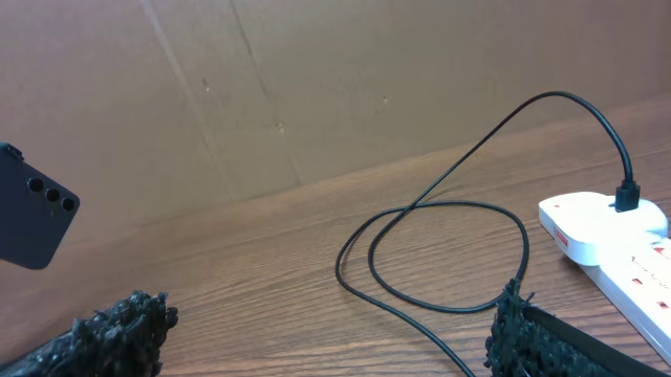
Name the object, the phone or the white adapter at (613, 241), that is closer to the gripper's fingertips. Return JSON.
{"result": "white adapter"}
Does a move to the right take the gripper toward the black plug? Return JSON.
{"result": true}
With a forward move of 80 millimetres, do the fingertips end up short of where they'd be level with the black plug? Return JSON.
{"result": true}
